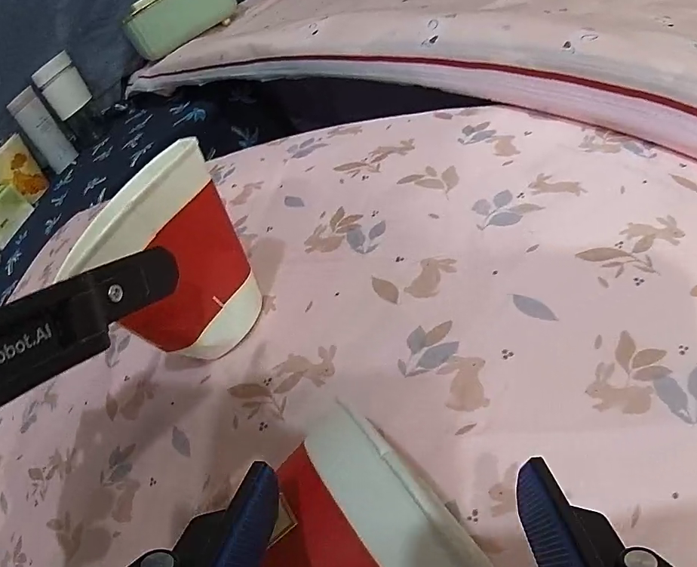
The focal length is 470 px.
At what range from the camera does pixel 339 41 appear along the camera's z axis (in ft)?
1.220

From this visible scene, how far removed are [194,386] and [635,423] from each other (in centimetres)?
19.2

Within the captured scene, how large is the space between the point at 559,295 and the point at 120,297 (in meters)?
0.161

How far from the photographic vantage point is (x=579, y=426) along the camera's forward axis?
0.135 metres

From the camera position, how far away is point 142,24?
0.651 m

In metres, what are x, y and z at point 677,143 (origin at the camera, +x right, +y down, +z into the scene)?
(0.173, -0.084, 0.200)

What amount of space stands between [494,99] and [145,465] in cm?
29.5

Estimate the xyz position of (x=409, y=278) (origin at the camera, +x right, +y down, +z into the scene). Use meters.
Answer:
(0.027, -0.002, 0.209)

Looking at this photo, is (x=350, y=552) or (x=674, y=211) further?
(x=674, y=211)

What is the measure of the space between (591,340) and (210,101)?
63.6 centimetres

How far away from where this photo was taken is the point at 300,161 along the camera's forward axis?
0.318 meters

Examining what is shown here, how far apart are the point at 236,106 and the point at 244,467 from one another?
603 millimetres

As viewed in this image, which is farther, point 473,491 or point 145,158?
point 145,158

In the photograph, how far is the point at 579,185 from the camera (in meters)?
0.212

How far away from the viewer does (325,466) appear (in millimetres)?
119

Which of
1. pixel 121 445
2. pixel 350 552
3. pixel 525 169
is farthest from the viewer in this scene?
pixel 525 169

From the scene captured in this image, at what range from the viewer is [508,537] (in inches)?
4.76

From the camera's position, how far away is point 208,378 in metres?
0.216

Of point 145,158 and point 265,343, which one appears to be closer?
point 265,343

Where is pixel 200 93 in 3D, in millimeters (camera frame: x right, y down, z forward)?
(-236, -304, 670)

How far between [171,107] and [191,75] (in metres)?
0.139

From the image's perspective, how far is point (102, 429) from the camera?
22.2 centimetres

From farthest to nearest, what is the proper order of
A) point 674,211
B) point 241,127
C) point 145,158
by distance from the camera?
point 241,127
point 145,158
point 674,211
